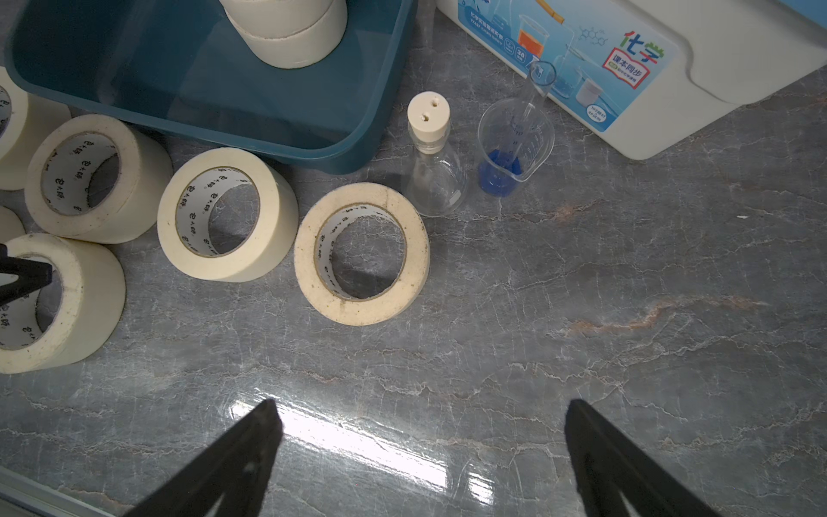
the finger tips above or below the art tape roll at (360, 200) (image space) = below
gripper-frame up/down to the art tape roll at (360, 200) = 10 mm up
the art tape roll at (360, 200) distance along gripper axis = 188 mm
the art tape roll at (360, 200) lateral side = left
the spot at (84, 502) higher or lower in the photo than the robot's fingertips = lower
